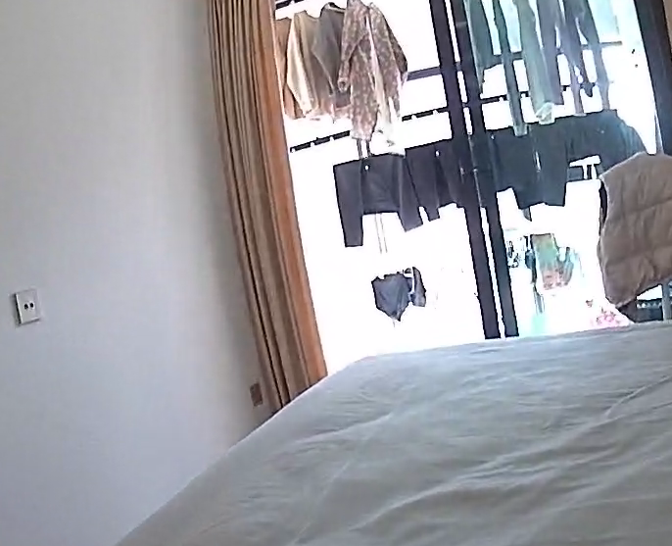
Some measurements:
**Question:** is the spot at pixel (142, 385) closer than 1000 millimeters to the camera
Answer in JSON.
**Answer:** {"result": false}

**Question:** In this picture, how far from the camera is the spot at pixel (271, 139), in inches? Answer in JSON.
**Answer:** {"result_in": 105.5}

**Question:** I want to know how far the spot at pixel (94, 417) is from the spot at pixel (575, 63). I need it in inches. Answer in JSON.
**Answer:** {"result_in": 113.7}

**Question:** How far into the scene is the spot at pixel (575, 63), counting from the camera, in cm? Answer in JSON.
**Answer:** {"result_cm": 304.8}

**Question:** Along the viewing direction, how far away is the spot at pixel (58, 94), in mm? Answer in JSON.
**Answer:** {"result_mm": 1729}

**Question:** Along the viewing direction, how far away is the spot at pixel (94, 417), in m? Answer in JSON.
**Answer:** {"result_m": 1.708}

